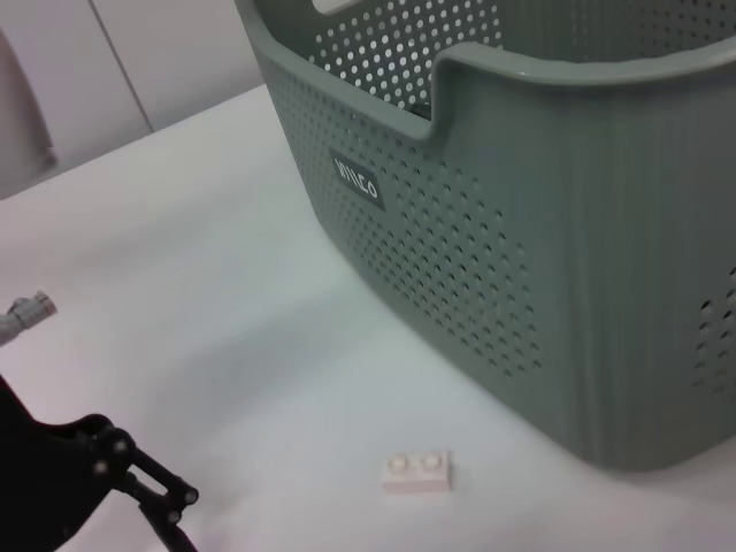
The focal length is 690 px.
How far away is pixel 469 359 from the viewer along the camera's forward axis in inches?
13.68

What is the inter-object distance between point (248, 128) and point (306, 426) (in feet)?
1.32

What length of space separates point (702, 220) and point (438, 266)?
0.13 m

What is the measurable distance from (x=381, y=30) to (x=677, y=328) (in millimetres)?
349

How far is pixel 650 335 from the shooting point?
0.782 ft

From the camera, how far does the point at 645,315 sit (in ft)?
0.76

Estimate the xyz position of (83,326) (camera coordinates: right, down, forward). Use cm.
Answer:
(-20.8, 3.4, 50.0)

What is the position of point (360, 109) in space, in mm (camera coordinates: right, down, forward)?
(-6, -70, 290)

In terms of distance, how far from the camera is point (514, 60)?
0.20 meters

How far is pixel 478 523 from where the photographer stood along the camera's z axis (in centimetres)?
30.8

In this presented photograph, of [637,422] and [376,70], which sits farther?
[376,70]

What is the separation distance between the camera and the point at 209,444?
383mm

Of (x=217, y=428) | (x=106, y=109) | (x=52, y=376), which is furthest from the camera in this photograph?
(x=106, y=109)

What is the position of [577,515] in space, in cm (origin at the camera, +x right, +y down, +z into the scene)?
(8.6, 10.1, 29.9)

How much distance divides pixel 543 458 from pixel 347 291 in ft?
0.59

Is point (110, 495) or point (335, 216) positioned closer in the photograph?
point (110, 495)

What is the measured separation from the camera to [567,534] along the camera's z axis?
29.5cm

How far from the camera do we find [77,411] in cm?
43.3

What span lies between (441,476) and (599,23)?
354mm

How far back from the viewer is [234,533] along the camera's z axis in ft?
1.10

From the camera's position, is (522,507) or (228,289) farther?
(228,289)

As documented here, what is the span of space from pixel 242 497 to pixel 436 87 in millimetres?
228

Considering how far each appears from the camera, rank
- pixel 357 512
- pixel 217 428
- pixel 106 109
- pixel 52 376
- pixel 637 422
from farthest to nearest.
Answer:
pixel 106 109
pixel 52 376
pixel 217 428
pixel 357 512
pixel 637 422
